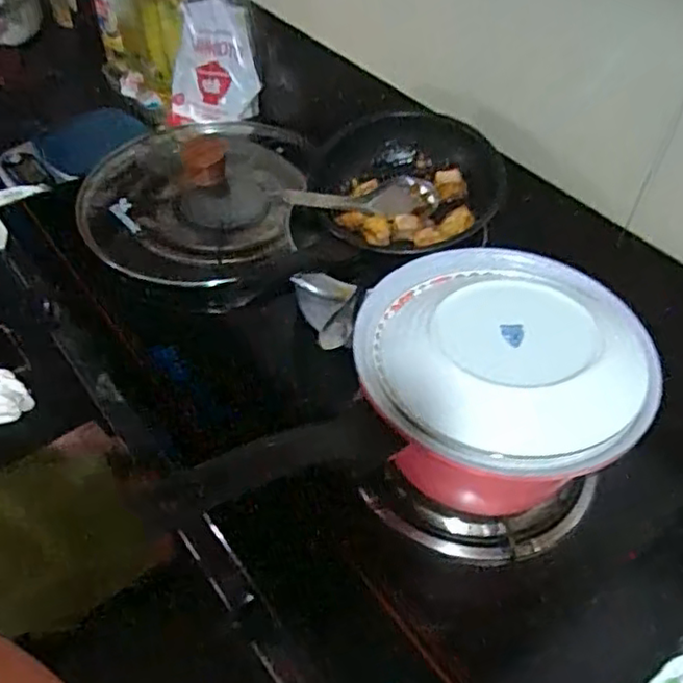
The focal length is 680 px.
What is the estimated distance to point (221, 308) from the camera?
0.718 meters

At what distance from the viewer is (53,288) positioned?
0.744 meters

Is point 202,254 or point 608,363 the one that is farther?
point 202,254

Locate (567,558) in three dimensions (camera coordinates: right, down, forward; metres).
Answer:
(0.192, 0.184, 0.581)

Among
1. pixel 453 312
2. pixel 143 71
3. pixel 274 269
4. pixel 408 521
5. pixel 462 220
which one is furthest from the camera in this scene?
pixel 143 71

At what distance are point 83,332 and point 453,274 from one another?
1.363 ft

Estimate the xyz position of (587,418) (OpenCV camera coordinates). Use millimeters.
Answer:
(149, 46, 414)

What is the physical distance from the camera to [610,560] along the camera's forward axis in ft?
1.891

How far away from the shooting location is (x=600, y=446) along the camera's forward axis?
1.355 feet

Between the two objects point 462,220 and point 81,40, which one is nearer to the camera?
point 462,220

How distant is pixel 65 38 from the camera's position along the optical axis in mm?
1216

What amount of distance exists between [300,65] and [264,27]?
0.065 metres

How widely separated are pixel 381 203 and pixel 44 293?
1.262 ft

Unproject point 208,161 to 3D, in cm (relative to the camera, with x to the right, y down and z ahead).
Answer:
(-15.4, -20.9, 79.5)

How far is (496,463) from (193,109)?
80.8cm

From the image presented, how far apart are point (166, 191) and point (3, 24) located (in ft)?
2.208

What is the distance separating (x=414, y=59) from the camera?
49.59 inches

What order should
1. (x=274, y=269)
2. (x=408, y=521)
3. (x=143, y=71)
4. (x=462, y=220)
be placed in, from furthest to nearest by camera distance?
(x=143, y=71)
(x=274, y=269)
(x=462, y=220)
(x=408, y=521)

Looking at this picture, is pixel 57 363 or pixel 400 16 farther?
pixel 400 16

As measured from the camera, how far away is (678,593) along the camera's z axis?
1.852 feet

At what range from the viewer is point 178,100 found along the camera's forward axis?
103.5cm

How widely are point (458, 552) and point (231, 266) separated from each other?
1.223 ft

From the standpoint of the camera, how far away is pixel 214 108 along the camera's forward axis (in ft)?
3.306
